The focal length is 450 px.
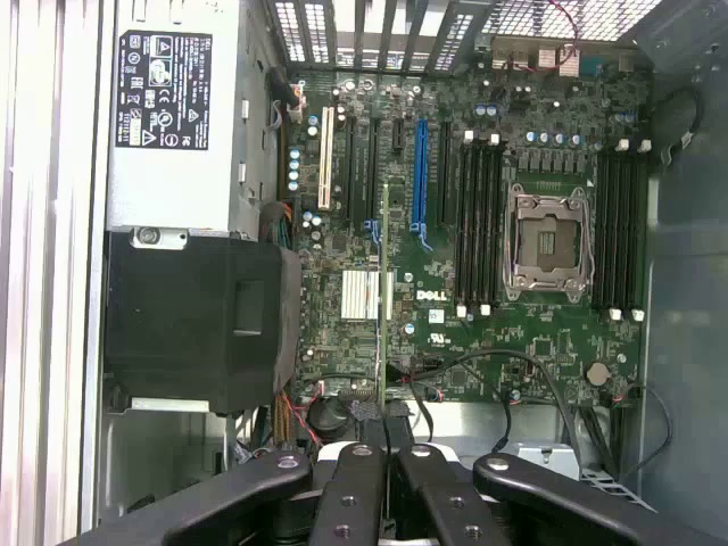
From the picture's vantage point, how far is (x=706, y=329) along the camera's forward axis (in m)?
0.327

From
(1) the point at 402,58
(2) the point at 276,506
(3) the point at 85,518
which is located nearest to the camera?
(2) the point at 276,506

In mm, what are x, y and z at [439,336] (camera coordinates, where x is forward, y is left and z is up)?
(393, -67, -51)

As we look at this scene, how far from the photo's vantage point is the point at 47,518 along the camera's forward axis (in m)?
0.408

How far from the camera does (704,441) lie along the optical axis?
324 millimetres

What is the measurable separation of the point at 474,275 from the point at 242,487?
1.085 ft

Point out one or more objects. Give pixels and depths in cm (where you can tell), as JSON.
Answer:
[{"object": "empty CPU socket", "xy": [548, 241], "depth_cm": 39.6}, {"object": "ram", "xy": [386, 286]}]

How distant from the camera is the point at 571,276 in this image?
0.397 m

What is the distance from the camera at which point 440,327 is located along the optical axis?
1.289 ft

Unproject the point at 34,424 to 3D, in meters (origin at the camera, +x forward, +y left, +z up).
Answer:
(0.408, 0.303, -0.135)

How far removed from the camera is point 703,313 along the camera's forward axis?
33.2 cm

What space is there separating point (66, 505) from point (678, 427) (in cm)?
53.4

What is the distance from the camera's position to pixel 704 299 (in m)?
0.331

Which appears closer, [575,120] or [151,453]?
[151,453]

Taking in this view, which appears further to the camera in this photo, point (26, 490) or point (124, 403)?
point (26, 490)

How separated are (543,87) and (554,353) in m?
0.243

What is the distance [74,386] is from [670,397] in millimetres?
517

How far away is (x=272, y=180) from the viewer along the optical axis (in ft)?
1.190
